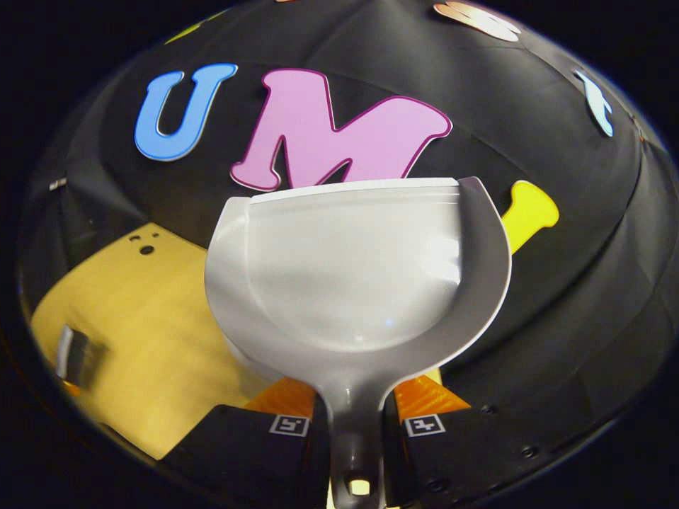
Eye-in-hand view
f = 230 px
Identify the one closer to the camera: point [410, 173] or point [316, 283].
point [316, 283]
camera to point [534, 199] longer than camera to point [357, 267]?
yes
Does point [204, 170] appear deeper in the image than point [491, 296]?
yes
